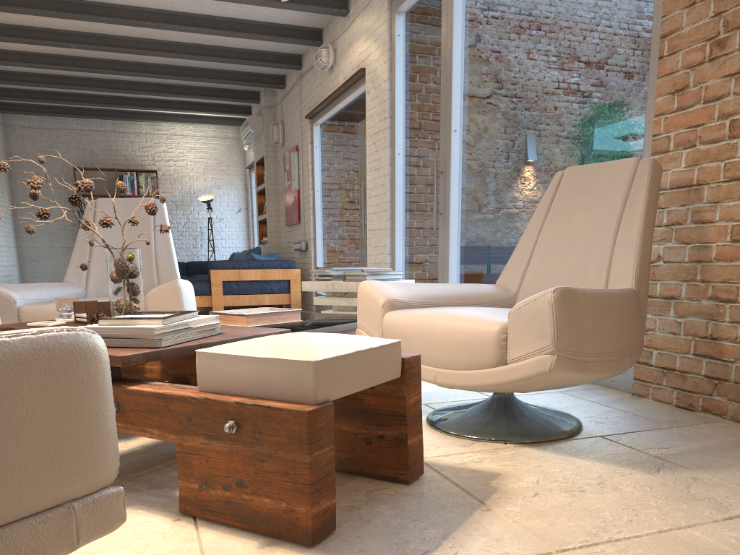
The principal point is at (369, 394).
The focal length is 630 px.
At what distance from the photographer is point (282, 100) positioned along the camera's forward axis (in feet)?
28.2

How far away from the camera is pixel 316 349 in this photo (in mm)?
1409

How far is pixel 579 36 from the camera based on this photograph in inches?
124

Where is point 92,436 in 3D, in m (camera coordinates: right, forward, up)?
(-0.41, 0.93, -0.06)

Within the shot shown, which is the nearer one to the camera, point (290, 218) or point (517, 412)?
point (517, 412)

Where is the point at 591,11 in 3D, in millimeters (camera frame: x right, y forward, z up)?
(1074, 3054, 1857)

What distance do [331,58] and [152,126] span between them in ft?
19.4

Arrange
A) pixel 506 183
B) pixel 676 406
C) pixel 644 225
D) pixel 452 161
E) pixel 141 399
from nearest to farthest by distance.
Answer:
pixel 141 399
pixel 644 225
pixel 676 406
pixel 506 183
pixel 452 161

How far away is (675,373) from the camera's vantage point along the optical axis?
8.61 feet

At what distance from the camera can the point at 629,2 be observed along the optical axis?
9.27 feet

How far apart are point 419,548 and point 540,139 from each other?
2.89m

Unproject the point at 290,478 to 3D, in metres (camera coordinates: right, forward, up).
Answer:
(-0.17, 1.36, -0.18)

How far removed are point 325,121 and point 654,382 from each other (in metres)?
5.69

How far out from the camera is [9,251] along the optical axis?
987cm

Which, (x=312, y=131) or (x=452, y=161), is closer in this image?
(x=452, y=161)

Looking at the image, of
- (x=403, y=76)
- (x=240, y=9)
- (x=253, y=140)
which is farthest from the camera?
(x=253, y=140)

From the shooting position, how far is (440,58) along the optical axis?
178 inches

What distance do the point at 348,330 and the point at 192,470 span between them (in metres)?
1.52

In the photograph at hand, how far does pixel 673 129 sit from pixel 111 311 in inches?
90.4

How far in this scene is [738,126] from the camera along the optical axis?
7.43 ft

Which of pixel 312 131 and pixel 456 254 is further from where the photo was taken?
pixel 312 131

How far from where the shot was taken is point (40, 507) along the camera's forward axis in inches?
34.4

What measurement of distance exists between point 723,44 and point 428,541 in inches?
85.5
